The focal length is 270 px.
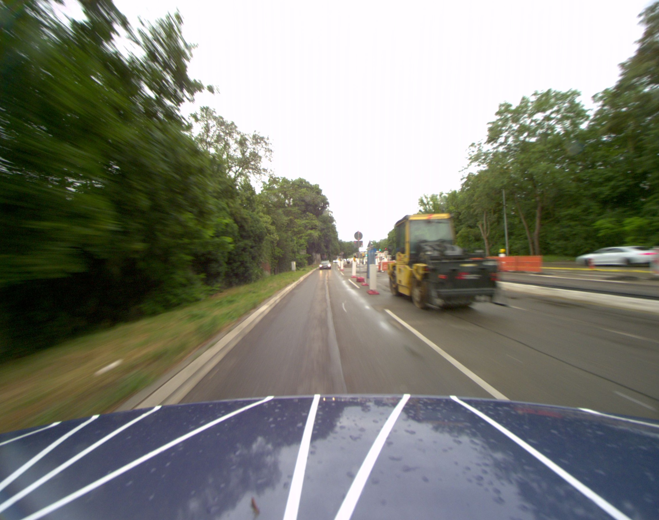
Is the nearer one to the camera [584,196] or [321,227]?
[584,196]

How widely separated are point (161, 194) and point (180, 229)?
7.46ft

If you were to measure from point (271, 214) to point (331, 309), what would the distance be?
95.4 ft

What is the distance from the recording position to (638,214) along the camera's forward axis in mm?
25267

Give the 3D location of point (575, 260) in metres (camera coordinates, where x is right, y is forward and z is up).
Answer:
(23.30, 26.43, -0.11)

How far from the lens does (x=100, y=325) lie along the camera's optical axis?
30.9 feet

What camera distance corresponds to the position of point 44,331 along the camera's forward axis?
21.1 feet

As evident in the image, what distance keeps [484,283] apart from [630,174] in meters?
33.7

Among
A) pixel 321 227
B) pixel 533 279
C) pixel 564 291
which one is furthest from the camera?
pixel 321 227

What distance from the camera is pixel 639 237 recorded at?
2308cm

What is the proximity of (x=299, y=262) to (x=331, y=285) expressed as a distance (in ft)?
94.0

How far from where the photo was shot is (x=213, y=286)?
13.3 m

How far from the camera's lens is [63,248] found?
11.1 ft

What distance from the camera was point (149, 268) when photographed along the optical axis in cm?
854

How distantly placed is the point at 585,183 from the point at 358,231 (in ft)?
79.7

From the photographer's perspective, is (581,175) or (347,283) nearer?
(347,283)

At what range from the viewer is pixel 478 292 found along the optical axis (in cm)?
664

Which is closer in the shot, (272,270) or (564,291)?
(564,291)

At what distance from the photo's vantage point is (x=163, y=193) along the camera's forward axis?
643 centimetres

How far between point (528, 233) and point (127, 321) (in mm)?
41043

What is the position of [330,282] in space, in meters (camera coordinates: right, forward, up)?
(-0.04, 18.45, -1.58)

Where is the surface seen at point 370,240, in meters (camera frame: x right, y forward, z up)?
(4.23, 28.69, 2.05)

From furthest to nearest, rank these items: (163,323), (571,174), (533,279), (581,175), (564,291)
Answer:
(571,174), (581,175), (533,279), (564,291), (163,323)
